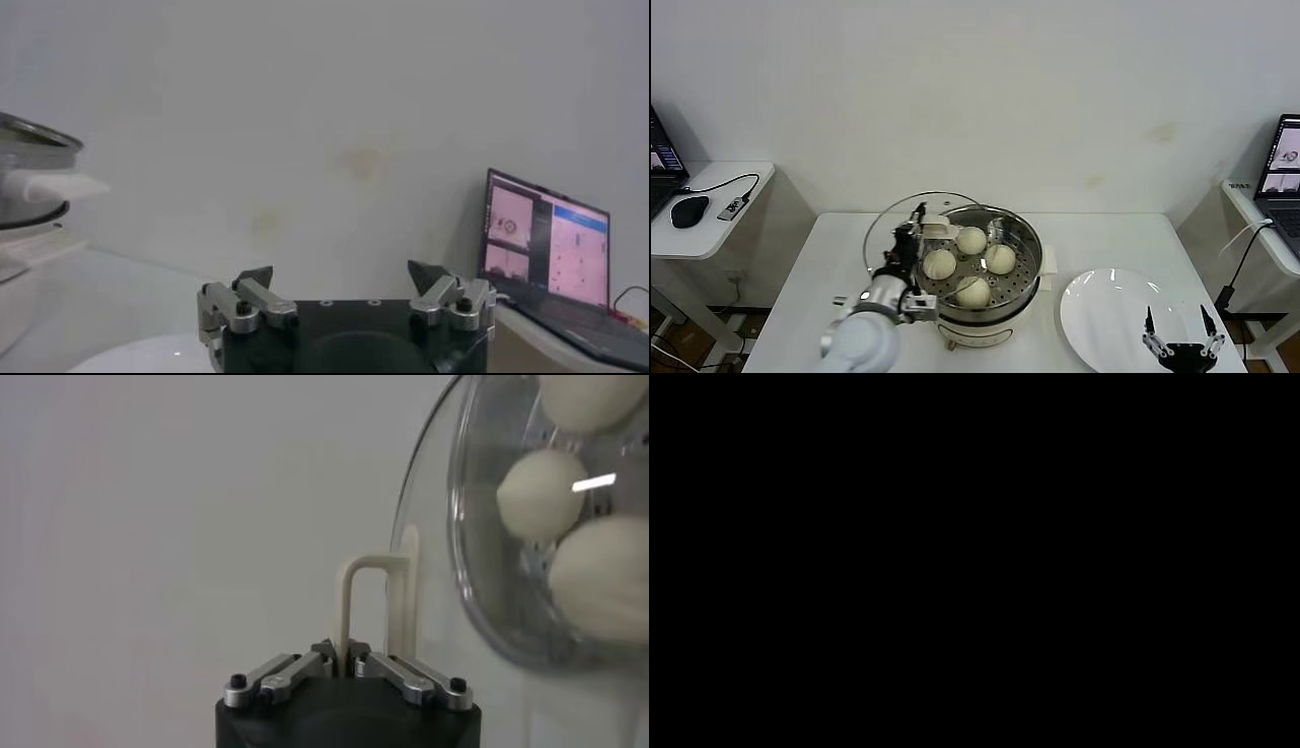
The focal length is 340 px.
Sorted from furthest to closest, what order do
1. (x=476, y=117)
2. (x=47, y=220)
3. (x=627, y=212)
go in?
(x=627, y=212) > (x=476, y=117) > (x=47, y=220)

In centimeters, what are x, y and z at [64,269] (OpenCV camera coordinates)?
(-42.4, 12.3, 53.3)

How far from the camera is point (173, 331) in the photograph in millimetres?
462

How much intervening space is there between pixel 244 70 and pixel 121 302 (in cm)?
47.3

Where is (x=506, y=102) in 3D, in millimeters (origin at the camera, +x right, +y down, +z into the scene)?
(428, -214, 791)

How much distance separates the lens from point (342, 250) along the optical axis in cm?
74.5

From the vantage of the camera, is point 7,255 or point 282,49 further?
point 282,49

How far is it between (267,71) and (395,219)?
0.425m

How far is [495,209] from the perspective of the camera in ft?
2.379

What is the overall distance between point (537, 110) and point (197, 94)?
2.569 ft

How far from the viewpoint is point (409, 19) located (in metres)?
0.733

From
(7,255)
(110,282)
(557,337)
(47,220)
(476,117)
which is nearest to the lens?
(7,255)

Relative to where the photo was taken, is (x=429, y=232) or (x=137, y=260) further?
(x=429, y=232)

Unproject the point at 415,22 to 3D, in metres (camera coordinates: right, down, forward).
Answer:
(0.198, -0.377, 0.736)

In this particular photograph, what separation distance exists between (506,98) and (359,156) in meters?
0.388

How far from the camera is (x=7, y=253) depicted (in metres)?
0.267

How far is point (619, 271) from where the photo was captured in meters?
0.874

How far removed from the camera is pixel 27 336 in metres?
0.373

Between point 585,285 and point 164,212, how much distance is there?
93.1 centimetres

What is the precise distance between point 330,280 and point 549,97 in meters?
0.689

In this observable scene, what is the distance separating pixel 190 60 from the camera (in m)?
0.655

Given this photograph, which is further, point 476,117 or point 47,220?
point 476,117

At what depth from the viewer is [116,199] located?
648 mm
